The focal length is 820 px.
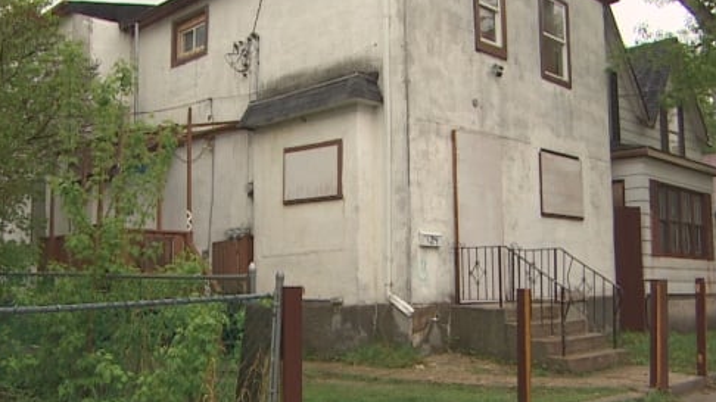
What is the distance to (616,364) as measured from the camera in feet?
36.0

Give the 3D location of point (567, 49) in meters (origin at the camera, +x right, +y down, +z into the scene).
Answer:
(3.85, -2.78, 15.12)

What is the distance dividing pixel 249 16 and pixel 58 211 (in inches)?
236

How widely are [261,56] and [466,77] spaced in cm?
351

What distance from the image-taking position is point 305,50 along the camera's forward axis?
1305cm

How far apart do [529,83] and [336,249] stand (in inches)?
187

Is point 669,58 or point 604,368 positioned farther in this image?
point 669,58

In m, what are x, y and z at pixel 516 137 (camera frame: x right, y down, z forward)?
(2.61, -1.04, 13.55)

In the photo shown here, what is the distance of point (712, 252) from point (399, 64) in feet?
35.6

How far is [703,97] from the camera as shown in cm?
1885

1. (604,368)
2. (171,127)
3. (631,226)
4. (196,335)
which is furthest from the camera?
(631,226)

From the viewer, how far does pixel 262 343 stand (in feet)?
17.4

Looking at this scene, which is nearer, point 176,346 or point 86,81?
point 176,346

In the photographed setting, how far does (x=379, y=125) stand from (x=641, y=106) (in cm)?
939

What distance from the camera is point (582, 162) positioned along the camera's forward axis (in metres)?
15.1

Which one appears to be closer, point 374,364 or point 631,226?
point 374,364

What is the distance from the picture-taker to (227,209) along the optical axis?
45.7ft

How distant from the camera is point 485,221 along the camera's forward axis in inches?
499

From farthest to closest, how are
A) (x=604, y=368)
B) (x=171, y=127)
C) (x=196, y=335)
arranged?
(x=604, y=368) → (x=171, y=127) → (x=196, y=335)

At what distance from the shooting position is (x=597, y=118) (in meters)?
15.7

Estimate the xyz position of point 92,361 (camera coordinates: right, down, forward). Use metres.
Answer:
(-1.83, 1.11, 5.62)

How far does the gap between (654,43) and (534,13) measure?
4.42 m

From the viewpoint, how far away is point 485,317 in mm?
11341
